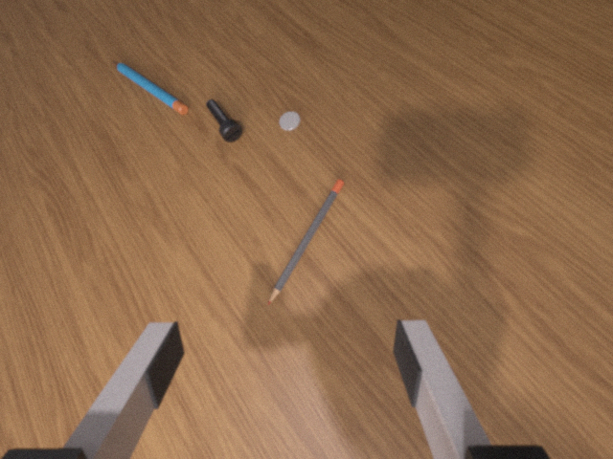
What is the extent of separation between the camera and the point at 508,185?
26.0 centimetres

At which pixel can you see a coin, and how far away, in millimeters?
[289, 120], 320 millimeters

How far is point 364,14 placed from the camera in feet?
1.136

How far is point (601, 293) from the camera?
224 mm

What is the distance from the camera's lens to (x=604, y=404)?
205 mm

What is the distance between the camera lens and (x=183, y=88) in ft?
1.203

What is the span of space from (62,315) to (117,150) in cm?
18.7

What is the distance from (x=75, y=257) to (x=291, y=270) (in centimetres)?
23.8

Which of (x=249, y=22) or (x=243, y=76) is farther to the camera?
(x=249, y=22)

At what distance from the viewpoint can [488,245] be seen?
0.817ft

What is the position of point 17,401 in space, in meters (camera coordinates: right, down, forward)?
(-0.272, 0.162, 0.288)

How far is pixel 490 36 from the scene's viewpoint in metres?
0.306

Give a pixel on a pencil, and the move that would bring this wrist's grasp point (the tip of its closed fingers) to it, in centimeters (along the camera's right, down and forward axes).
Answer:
[306, 239], offset (0.9, -4.3, 12.4)

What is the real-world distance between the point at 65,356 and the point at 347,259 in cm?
28.3

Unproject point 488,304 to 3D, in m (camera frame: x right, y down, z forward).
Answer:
(0.140, 0.058, 0.236)

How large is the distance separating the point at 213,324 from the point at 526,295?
257 mm

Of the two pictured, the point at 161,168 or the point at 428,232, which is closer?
the point at 428,232

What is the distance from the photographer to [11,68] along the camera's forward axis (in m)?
0.445

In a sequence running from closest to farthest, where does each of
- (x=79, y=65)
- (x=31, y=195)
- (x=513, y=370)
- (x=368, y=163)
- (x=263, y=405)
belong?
(x=513, y=370)
(x=263, y=405)
(x=368, y=163)
(x=31, y=195)
(x=79, y=65)

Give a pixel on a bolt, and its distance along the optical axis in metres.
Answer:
(227, 125), 0.308 metres

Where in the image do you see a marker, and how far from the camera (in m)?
(152,88), 0.360 m
